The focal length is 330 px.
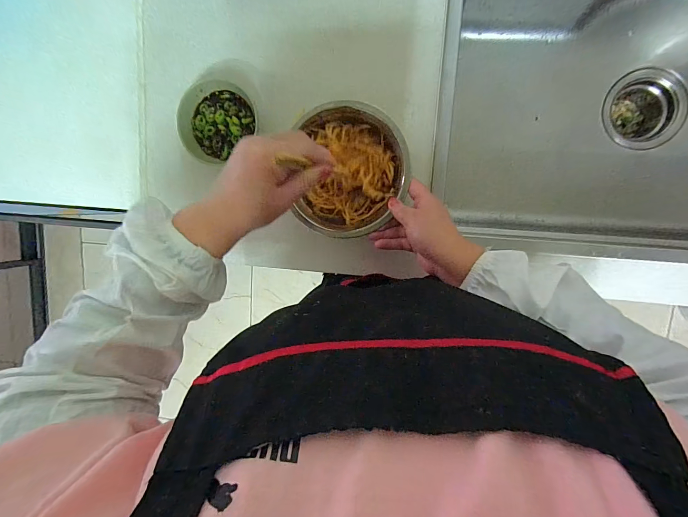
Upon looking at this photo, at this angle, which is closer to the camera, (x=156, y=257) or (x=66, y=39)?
(x=156, y=257)

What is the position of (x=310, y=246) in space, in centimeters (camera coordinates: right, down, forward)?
(-5.6, -2.0, 55.7)

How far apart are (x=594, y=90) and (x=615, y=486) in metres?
0.713

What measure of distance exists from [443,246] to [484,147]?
38.2 cm

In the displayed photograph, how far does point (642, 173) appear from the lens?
1.982 ft

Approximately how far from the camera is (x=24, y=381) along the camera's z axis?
0.773ft

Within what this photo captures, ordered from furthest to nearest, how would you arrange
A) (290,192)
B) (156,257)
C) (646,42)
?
(646,42) > (290,192) > (156,257)

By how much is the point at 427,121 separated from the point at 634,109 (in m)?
0.513

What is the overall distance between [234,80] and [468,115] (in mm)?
423

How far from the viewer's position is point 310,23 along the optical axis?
1.548 ft

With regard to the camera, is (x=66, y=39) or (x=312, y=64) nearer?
(x=312, y=64)

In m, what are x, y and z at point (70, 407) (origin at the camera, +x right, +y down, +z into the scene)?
(-0.193, 0.104, 0.234)

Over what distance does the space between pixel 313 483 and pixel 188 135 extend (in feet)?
1.548

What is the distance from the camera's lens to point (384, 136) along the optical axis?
0.439m

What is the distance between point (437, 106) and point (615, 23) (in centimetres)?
41.4

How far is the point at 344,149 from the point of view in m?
0.438

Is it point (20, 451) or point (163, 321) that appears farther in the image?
point (163, 321)

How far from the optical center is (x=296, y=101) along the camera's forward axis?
1.572 feet

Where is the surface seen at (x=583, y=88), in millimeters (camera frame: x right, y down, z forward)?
(445, -316, 606)

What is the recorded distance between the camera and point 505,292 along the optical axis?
0.299 m

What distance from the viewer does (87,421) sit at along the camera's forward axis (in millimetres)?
227

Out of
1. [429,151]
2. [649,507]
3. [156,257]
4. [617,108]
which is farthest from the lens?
[617,108]

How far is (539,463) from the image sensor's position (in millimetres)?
146
